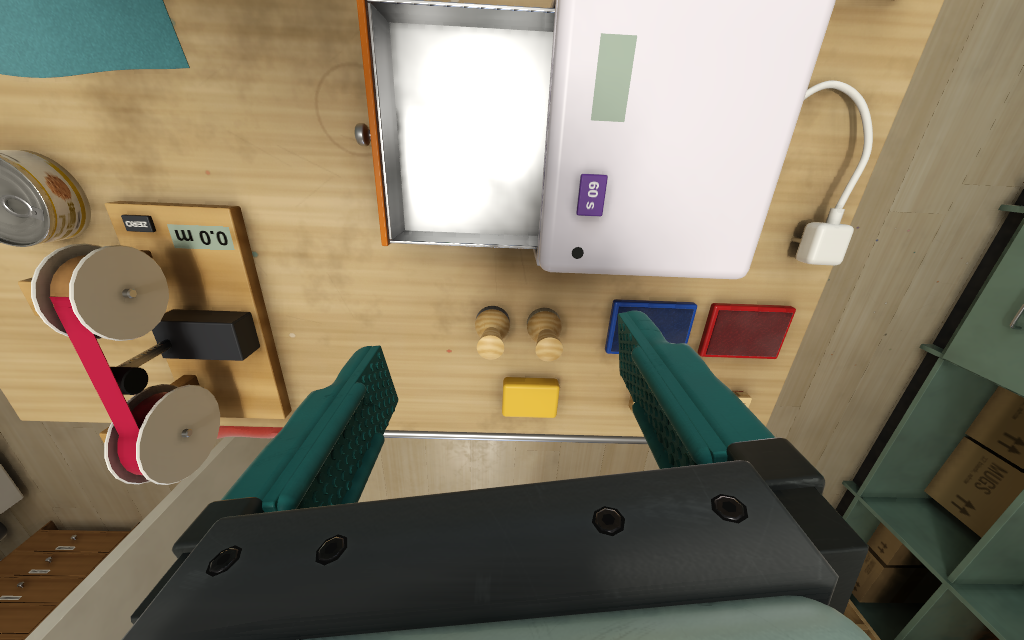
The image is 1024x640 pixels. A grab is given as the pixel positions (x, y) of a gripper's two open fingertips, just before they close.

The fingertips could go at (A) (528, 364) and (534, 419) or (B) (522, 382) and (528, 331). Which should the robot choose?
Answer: A

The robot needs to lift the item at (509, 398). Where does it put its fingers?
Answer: [[496, 384], [561, 400]]

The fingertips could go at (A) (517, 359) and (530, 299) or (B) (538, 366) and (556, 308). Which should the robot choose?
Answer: B

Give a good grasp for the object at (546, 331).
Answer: [[525, 339], [567, 330]]

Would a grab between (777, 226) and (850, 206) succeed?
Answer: Yes

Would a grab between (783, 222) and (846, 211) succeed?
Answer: Yes

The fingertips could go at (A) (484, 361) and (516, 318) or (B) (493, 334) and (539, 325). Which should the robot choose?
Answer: A

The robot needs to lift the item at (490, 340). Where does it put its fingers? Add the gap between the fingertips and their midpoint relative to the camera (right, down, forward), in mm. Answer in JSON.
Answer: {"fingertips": [[470, 332], [513, 335]], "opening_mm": 46, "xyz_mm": [-21, 15, 396]}

